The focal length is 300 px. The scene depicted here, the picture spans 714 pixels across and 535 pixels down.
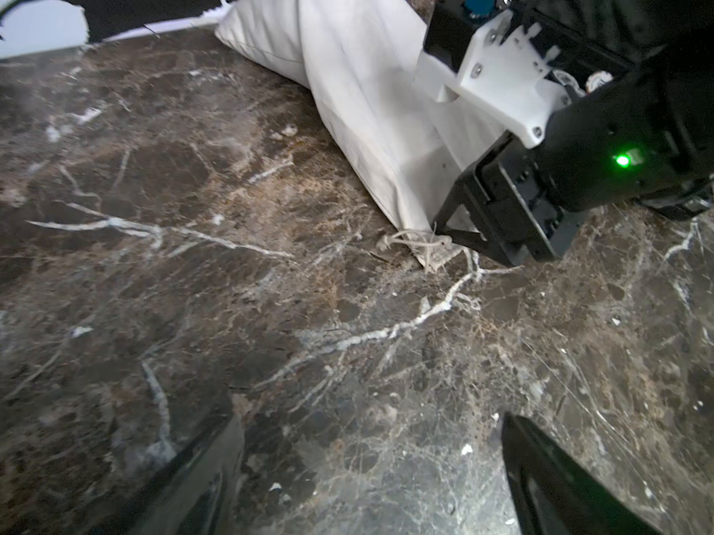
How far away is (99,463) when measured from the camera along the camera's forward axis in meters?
0.16

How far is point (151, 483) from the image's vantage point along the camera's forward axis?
69mm

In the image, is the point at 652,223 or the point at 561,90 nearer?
the point at 561,90

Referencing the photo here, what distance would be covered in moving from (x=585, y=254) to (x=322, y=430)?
279 mm

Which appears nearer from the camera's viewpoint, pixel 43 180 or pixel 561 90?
pixel 561 90

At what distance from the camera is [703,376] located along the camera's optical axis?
242 millimetres

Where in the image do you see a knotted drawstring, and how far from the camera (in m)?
(412, 240), 0.247 m

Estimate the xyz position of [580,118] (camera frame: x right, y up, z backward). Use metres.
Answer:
(0.111, 0.069, -0.142)

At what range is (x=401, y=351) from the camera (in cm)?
21.0

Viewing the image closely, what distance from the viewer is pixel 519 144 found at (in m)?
0.16

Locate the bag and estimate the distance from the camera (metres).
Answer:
(356,69), 0.267 metres

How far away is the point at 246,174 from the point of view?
254 millimetres

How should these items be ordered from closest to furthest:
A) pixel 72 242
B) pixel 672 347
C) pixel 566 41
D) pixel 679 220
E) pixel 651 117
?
1. pixel 651 117
2. pixel 72 242
3. pixel 672 347
4. pixel 679 220
5. pixel 566 41

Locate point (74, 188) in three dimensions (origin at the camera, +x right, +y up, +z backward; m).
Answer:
(-0.203, 0.054, -0.224)

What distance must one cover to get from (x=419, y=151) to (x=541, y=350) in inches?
7.40

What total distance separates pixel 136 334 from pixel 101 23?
32.8 centimetres

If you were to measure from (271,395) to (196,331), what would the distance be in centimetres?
6.1

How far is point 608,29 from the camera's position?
1.279ft

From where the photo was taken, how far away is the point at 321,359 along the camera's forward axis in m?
0.20
